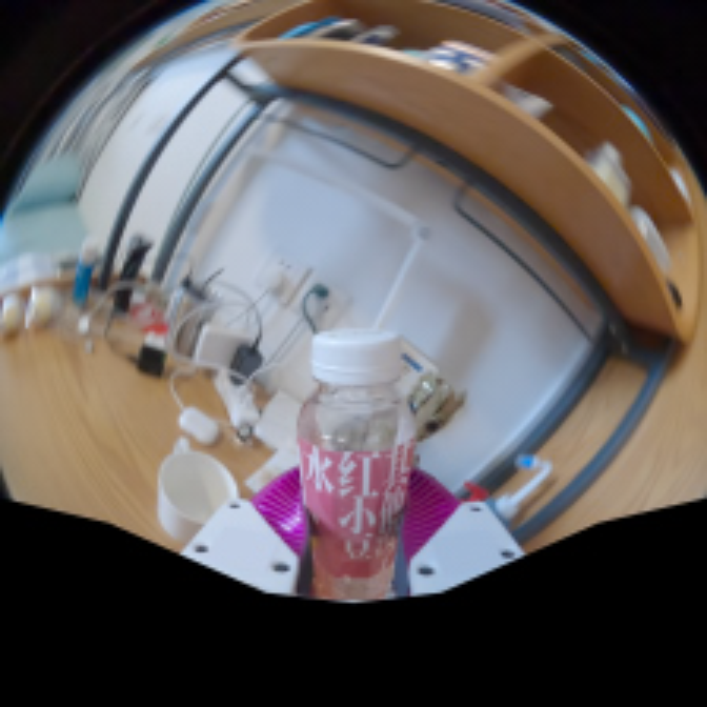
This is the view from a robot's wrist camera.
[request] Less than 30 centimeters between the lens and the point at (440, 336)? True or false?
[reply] False
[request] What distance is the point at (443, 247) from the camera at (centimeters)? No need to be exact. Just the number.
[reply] 42
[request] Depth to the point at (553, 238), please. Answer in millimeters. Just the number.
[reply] 265
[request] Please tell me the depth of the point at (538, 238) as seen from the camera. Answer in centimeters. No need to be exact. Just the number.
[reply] 28
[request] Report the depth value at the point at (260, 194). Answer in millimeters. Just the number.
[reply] 455
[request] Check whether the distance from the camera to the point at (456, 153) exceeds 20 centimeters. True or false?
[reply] True
